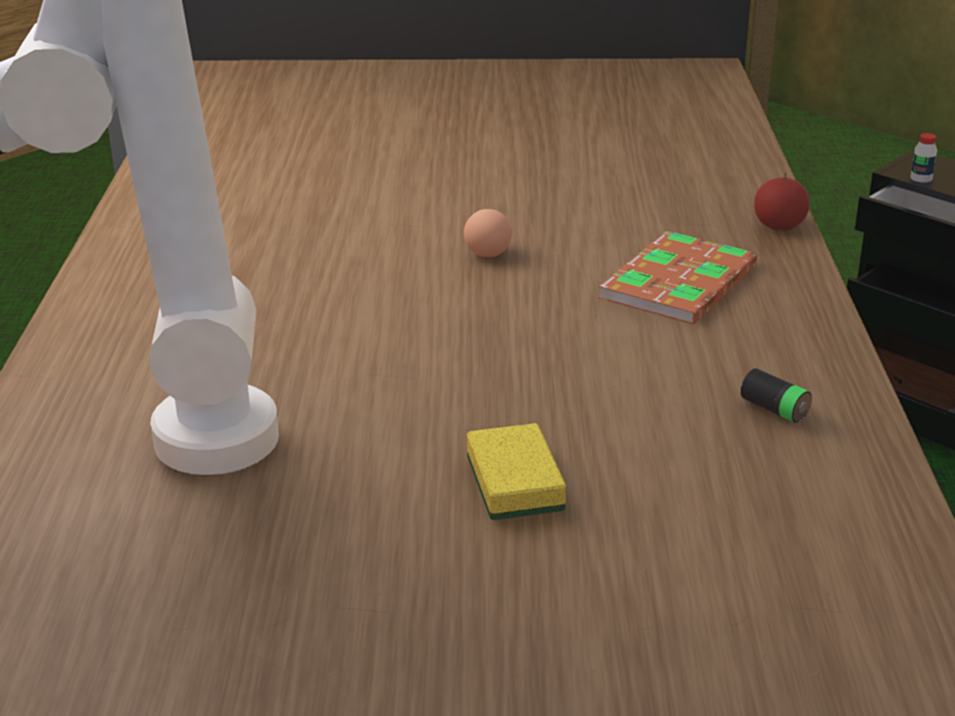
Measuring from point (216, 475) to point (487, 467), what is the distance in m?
0.250

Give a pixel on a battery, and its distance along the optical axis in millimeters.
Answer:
[776, 395], 1360 millimeters

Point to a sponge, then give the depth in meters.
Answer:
(516, 472), 1.250 meters

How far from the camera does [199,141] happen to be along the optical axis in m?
1.175

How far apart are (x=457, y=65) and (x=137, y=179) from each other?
3.863 feet

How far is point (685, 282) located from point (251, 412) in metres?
0.536

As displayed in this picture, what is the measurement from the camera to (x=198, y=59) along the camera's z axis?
231.8cm

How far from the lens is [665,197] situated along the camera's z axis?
1831mm

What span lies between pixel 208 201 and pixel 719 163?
92.3cm

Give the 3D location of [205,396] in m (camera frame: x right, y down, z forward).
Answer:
(-0.241, 0.034, 1.262)

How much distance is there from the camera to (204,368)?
4.094 feet

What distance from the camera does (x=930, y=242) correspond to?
111.71 inches

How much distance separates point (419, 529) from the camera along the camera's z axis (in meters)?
1.225

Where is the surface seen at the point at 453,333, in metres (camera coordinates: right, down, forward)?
(-0.026, -0.027, 1.524)

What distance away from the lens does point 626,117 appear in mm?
2078

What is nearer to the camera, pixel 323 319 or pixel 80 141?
pixel 80 141

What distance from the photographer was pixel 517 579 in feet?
3.824

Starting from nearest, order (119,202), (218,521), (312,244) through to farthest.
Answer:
1. (218,521)
2. (312,244)
3. (119,202)

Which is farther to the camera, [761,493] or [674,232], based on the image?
[674,232]
